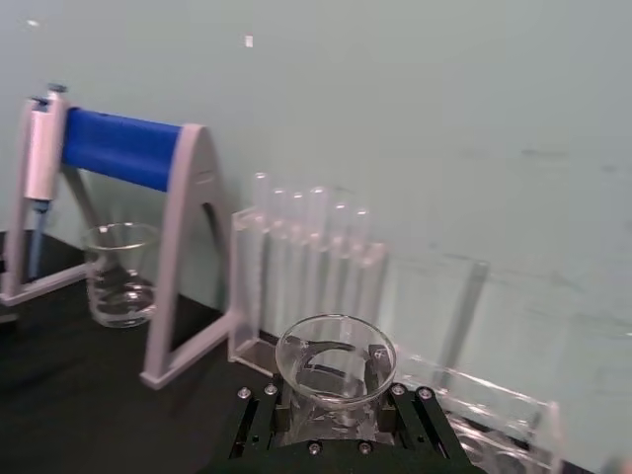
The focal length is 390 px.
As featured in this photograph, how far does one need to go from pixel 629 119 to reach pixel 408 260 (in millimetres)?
210

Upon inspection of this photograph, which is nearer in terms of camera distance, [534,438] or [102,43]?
[534,438]

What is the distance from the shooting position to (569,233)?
32.2cm

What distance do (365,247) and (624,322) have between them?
22.3cm

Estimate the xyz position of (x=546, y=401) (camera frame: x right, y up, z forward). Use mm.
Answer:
(224, -158, 370)

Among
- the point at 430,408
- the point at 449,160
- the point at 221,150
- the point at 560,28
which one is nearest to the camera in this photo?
the point at 430,408

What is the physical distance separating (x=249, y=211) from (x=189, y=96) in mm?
186

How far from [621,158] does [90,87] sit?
0.654m

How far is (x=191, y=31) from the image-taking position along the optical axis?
45.5 centimetres

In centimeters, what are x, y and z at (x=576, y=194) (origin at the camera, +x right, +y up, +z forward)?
(21.2, 3.5, 31.1)

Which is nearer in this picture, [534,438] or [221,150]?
[534,438]

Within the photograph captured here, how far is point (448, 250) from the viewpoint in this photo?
1.237ft

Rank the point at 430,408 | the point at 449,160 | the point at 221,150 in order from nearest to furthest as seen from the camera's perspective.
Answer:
1. the point at 430,408
2. the point at 449,160
3. the point at 221,150

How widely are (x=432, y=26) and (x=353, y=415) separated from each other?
322 mm

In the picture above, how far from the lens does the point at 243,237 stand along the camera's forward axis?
42.1 centimetres

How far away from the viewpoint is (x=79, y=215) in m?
0.685

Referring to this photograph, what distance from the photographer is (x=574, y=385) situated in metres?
0.355

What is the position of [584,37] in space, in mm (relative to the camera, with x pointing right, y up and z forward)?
(198, 147, 282)

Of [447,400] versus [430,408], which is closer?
[430,408]

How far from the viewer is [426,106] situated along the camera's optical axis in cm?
34.9

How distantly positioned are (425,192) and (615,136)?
0.490ft

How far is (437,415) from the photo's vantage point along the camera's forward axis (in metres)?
0.132

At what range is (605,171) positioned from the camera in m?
0.298
